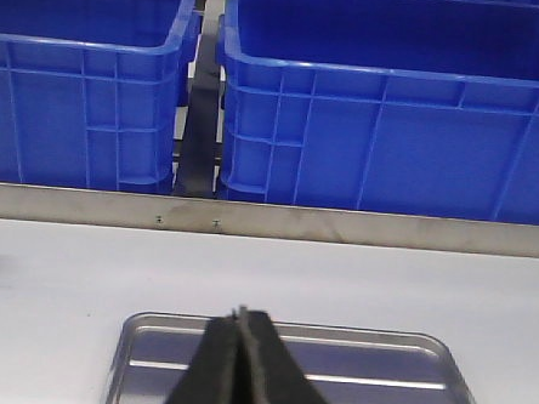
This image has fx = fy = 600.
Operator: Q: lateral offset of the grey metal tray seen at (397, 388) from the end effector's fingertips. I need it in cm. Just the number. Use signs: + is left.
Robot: -10.9
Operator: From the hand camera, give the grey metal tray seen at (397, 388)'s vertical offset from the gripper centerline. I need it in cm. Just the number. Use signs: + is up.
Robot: -19.3
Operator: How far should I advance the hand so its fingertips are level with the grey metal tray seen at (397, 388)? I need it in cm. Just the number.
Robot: 23.7
